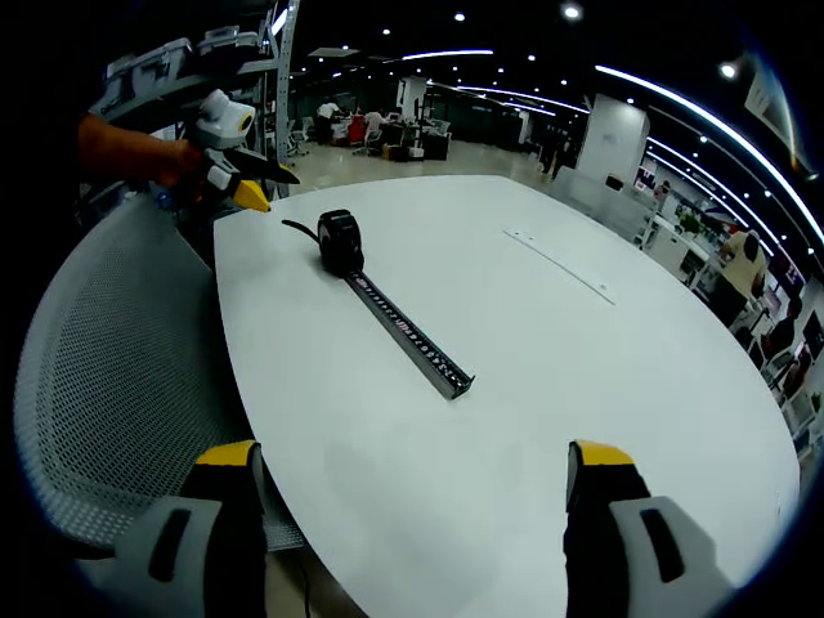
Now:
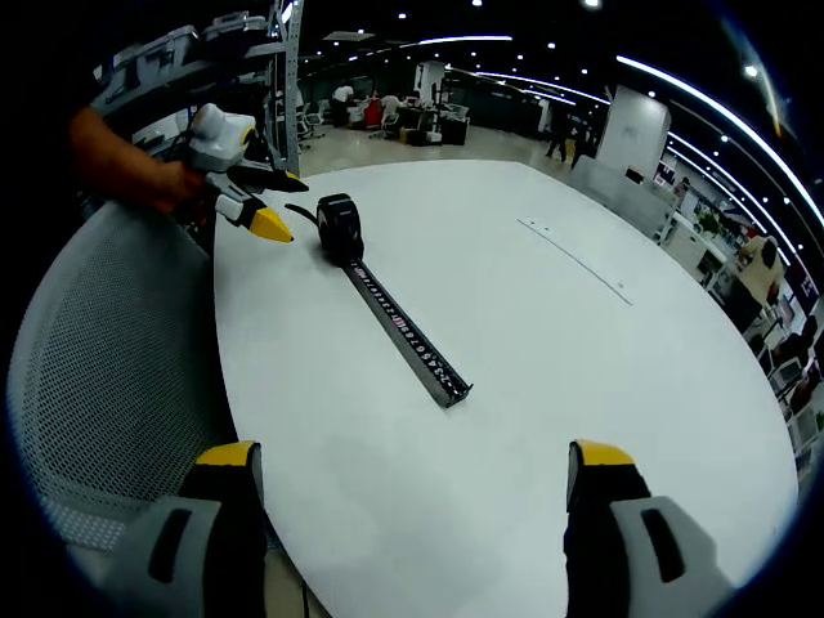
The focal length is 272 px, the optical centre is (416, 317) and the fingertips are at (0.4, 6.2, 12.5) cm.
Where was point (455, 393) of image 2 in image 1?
[459, 386]
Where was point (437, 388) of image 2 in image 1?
[441, 382]
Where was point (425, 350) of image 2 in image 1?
[428, 349]
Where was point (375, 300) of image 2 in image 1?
[378, 307]
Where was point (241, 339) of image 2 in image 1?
[249, 342]
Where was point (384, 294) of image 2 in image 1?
[386, 301]
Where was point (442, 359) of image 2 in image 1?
[445, 357]
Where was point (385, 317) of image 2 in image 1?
[389, 322]
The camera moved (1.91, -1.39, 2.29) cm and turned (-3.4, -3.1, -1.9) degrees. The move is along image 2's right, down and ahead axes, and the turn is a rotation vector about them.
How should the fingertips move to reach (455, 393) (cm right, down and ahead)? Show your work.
Same point in image 1: (459, 386)
Lens distortion: small
With the camera's turn undone = (459, 386) rotated by (3.4, 3.1, 1.9) degrees = (472, 371)
Disparity in y = 371 - 393 = -22 px
Pixels from centre = 371 - 317 = 54 px
Depth = (focal length · move down - pixels from centre · move ahead) / disparity = (272 · (-1.39) - 54 · 2.29) / (-22) = (-378.08 - 123.66) / (-22) = -501.74 / (-22) = 22.8 cm
Right of the camera ≈ 3.4 cm
Down from the camera ≈ 6.6 cm
Offset = (right, down, depth) - fingertips = (3.4, 6.6, 22.8) - (0.4, 6.2, 12.5) = (3.0, 0.4, 10.3) cm
Between the fingers? no
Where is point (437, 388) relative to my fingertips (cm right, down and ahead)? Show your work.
Same point in image 1: (441, 382)
Lens distortion: small
With the camera's turn undone = (441, 382) rotated by (3.4, 3.1, 1.9) degrees = (454, 367)
Disparity in y = 367 - 388 = -21 px
Pixels from centre = 367 - 317 = 50 px
Depth = (focal length · move down - pixels from centre · move ahead) / disparity = (272 · (-1.39) - 50 · 2.29) / (-21) = (-378.08 - 114.5) / (-21) = -492.58 / (-21) = 23.5 cm
Right of the camera = (x - centre x) · depth / focal length = (437 - 416) · 23.5 / 272 = 1.8 cm
Down from the camera = (y - centre y) · depth / focal length = (388 - 317) · 23.5 / 272 = 6.1 cm
Offset = (right, down, depth) - fingertips = (1.8, 6.1, 23.5) - (0.4, 6.2, 12.5) = (1.4, -0.1, 11.0) cm
Between the fingers? no
